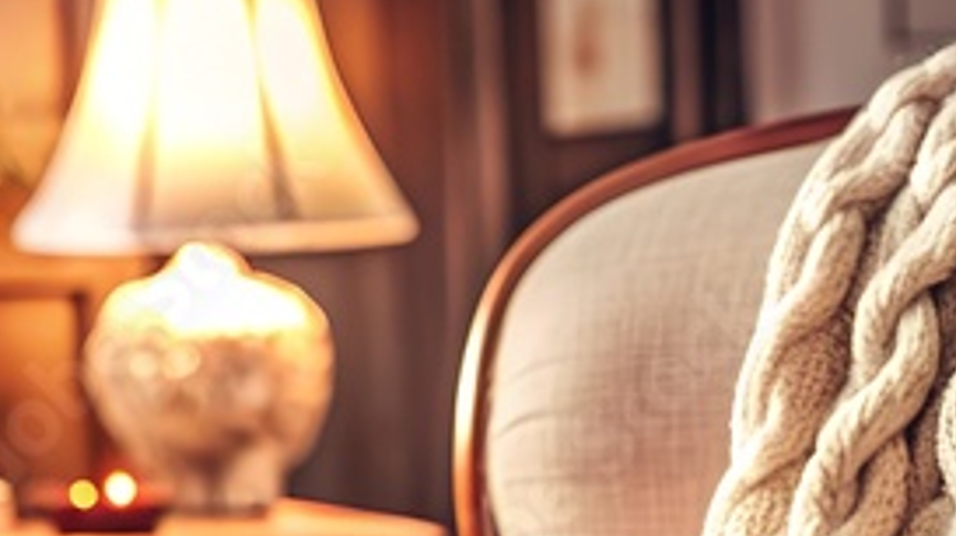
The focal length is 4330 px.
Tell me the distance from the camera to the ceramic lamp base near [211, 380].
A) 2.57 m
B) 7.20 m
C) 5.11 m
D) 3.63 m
D
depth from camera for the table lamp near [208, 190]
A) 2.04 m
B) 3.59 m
B
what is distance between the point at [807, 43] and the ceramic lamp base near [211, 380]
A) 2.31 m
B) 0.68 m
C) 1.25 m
B
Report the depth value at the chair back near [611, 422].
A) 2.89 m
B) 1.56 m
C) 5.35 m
A
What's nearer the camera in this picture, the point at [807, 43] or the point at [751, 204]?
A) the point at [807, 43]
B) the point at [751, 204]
B
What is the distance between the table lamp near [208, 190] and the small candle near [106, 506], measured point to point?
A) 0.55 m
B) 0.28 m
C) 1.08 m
B
